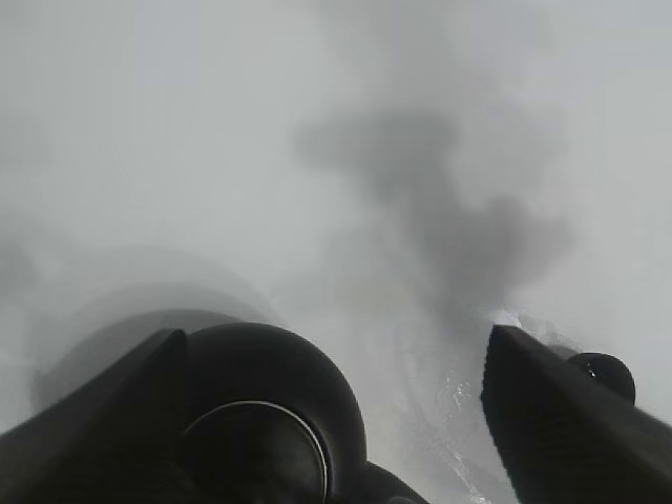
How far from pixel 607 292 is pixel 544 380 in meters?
0.361

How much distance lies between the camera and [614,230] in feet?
1.358

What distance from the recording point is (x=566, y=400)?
0.085m

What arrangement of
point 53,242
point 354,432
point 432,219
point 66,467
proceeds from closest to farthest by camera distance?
1. point 66,467
2. point 354,432
3. point 53,242
4. point 432,219

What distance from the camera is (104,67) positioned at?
33.2 cm

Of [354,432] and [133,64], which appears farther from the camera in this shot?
[133,64]

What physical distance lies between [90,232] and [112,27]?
0.434 ft

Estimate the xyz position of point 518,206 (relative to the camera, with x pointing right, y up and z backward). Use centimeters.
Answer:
(14.0, 1.7, -39.6)

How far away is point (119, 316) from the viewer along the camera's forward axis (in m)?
0.320

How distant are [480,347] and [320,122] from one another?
0.648 feet

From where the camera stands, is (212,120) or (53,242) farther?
(212,120)

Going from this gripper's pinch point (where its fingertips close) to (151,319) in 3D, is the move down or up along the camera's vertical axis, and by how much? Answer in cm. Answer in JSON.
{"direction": "down", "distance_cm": 2.5}

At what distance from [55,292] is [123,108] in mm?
121

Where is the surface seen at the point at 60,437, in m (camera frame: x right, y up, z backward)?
(-0.039, -0.030, -0.074)

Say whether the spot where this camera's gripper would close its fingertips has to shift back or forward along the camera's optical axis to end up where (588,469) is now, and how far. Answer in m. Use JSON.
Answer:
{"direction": "back", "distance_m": 0.044}

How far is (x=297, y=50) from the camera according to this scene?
0.365 m

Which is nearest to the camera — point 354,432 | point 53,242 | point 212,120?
point 354,432

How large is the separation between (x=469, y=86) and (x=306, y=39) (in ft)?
0.423

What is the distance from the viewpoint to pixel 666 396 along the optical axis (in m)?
0.409

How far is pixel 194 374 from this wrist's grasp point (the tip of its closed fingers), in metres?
0.155

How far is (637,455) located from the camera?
0.226ft

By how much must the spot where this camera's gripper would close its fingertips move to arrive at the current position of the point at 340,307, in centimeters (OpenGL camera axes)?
(0.5, -2.2, -23.3)

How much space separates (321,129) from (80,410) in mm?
300

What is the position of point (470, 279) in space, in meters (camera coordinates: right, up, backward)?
(0.100, -0.037, -0.380)

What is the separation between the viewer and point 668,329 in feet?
1.364

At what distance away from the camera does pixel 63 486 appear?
0.067 metres
